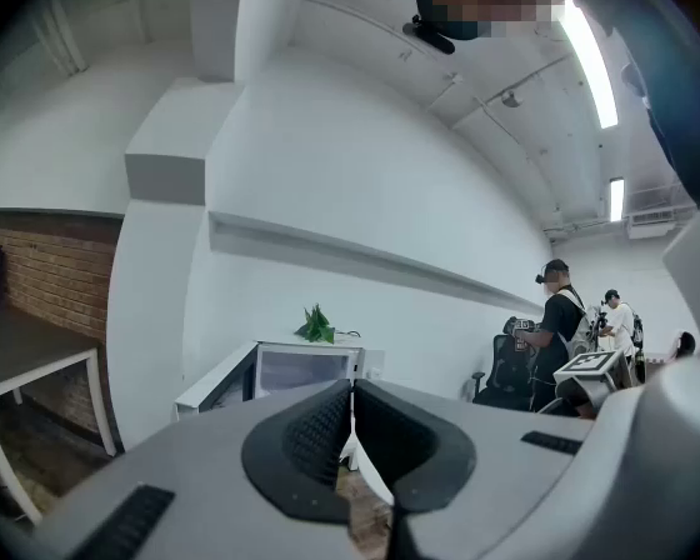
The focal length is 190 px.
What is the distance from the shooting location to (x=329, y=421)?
78 mm

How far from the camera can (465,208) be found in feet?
4.626

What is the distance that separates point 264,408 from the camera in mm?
70

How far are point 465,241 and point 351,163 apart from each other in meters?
1.047

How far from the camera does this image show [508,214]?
6.103ft

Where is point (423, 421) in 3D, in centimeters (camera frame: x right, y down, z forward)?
(2.8, 5.4, 5.9)

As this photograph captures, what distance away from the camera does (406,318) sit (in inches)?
49.47

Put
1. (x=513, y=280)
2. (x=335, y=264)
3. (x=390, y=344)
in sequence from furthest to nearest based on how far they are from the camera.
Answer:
(x=513, y=280) > (x=390, y=344) > (x=335, y=264)

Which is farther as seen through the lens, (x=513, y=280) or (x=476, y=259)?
(x=513, y=280)

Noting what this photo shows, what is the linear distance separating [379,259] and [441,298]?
0.658 metres

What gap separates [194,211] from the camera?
61.6 cm

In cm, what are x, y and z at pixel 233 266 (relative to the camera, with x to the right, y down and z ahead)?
(-56.6, -6.8, 83.3)

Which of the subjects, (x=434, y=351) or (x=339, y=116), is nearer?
(x=339, y=116)

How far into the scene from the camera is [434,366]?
1351mm

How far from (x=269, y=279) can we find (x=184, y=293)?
0.395 metres

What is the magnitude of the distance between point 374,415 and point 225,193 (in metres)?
0.939

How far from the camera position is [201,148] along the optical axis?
51.3cm

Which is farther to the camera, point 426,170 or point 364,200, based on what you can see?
point 426,170

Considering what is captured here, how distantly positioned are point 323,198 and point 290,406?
3.067 ft

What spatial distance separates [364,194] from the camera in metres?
0.981

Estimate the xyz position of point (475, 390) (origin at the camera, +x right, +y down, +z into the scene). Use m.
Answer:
(1.229, 1.070, 1.457)

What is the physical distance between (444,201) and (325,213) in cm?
95.4

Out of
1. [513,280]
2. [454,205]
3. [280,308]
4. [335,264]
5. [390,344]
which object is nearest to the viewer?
[280,308]
